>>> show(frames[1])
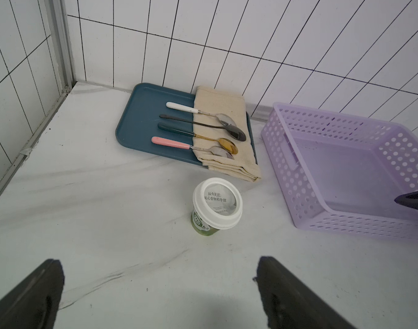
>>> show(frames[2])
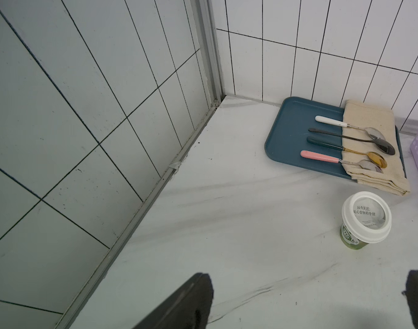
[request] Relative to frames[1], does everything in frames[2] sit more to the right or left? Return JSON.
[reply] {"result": "right"}
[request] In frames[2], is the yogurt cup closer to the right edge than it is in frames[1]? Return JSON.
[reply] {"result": "yes"}
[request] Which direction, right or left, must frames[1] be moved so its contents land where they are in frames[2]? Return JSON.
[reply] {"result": "right"}
